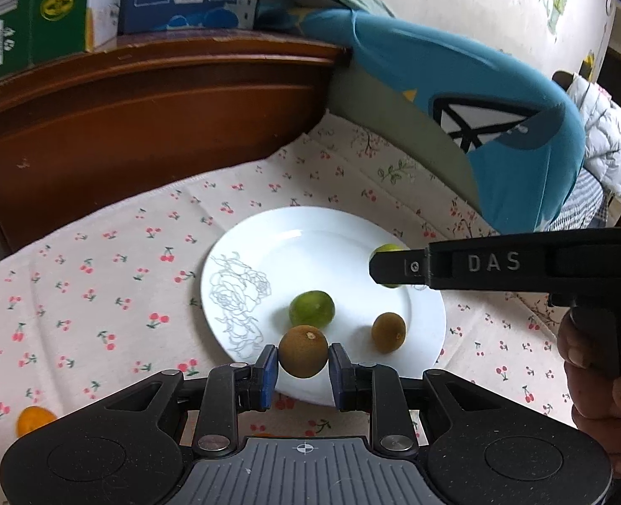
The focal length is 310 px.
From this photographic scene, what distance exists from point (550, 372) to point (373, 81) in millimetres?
386

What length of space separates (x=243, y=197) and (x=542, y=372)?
0.373 meters

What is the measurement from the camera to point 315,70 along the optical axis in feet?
1.180

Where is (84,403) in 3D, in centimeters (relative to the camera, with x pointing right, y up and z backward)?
(-15.0, -9.7, -14.9)

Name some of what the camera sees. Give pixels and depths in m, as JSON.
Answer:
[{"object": "brown kiwi", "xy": [302, 350], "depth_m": 0.136}, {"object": "cherry-print cloth", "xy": [95, 280], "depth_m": 0.219}, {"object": "white plate", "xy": [305, 237], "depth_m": 0.304}, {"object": "round green fruit", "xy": [312, 308], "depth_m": 0.215}]

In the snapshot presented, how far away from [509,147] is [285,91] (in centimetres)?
27.0

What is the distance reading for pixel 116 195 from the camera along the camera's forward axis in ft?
1.050

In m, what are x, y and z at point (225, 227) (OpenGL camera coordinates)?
(-0.082, 0.025, -0.298)

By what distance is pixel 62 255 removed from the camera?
0.738 ft

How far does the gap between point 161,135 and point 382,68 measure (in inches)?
10.43

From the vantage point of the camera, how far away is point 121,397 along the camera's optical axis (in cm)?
7.0

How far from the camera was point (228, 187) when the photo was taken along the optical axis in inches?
13.56

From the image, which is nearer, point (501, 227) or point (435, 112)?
point (501, 227)

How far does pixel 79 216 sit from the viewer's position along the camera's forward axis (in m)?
0.302

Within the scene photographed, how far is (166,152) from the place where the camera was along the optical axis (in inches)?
12.89

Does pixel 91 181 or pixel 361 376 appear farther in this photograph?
pixel 91 181

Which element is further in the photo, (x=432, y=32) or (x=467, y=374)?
(x=432, y=32)

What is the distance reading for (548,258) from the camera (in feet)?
0.251
